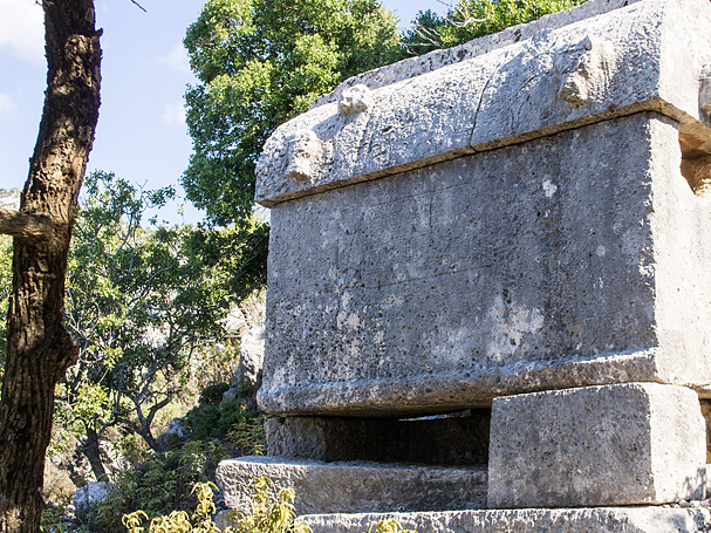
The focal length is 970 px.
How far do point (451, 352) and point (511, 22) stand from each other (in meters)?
5.10

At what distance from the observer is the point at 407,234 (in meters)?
4.74

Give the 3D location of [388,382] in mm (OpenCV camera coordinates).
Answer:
(156, 551, 4580)

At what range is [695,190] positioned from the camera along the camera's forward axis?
464 centimetres

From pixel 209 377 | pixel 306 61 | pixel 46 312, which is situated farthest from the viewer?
pixel 209 377

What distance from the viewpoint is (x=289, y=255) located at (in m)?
5.22

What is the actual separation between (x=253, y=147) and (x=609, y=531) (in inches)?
302

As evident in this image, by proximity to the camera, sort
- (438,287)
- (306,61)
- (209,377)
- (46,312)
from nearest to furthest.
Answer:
(46,312) → (438,287) → (306,61) → (209,377)

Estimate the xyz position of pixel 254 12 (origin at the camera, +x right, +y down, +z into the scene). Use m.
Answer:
(-1.17, -2.96, 11.37)

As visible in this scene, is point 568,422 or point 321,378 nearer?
point 568,422

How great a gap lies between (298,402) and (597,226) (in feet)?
5.90

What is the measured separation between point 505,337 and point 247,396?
24.4ft

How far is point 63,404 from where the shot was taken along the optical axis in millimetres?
9511

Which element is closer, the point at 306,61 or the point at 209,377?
the point at 306,61

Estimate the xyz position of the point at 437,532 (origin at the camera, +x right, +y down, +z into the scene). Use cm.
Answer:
(35, 113, 408)

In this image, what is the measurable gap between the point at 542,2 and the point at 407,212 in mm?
4624

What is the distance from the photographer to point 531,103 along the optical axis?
436cm

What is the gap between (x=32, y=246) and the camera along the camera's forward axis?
360 centimetres

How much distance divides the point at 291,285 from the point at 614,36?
6.80 feet

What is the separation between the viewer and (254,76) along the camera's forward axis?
10.5 m

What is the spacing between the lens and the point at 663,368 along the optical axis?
3.80 metres

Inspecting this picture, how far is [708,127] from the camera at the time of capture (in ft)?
14.3

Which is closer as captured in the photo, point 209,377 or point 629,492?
point 629,492
